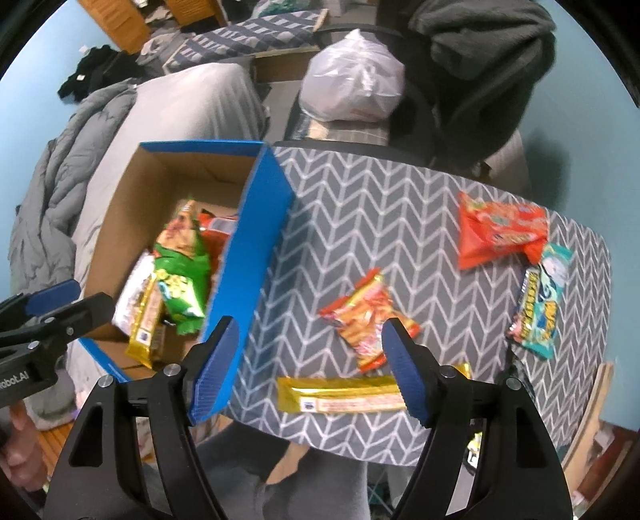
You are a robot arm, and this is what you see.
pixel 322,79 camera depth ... 449 millimeters
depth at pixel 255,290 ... 281 millimeters
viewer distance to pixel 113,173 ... 788 millimeters
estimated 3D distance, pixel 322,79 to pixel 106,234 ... 522 millimeters
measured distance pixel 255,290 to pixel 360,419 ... 199 millimeters
